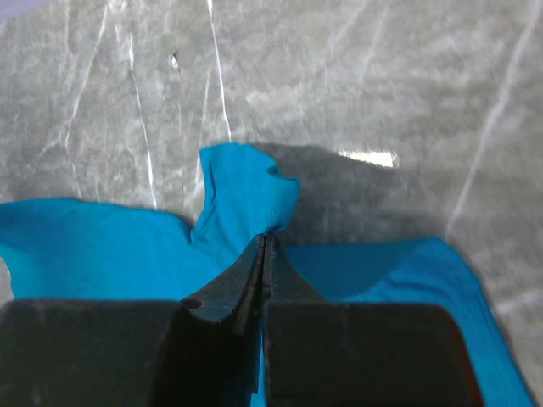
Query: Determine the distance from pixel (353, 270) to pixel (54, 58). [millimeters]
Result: Approx. 398 mm
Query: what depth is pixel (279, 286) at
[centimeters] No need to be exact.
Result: Approx. 9 cm
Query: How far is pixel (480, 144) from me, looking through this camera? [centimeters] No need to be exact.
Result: Approx. 18 cm
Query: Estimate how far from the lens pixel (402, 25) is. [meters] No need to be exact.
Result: Approx. 0.19 m
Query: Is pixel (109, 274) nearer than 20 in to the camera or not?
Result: Yes
